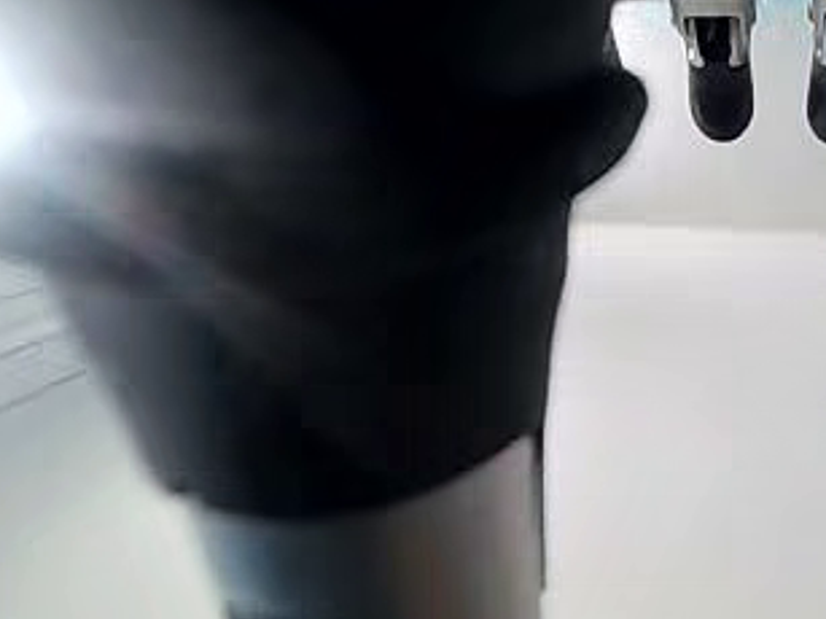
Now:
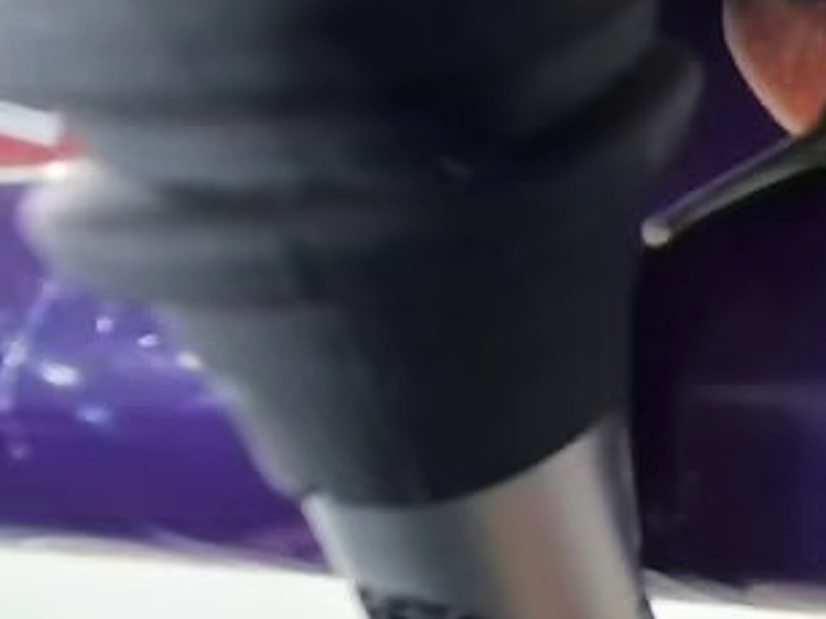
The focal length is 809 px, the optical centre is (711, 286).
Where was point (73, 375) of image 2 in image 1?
out of view
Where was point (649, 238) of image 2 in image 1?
out of view
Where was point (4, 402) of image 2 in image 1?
out of view
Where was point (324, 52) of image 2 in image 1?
on the gripper
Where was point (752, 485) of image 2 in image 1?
out of view
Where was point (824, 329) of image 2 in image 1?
out of view
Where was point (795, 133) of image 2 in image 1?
out of view
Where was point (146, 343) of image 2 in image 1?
out of view
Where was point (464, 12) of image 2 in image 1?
on the gripper
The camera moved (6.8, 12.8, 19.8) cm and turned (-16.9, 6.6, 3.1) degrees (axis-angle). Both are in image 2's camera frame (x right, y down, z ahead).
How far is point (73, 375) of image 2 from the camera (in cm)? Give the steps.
Match in image 1: out of view, so can't triangulate
Depth ≈ 8.6 cm
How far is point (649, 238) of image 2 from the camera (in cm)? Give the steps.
Match in image 1: out of view, so can't triangulate
Depth ≈ 7.9 cm
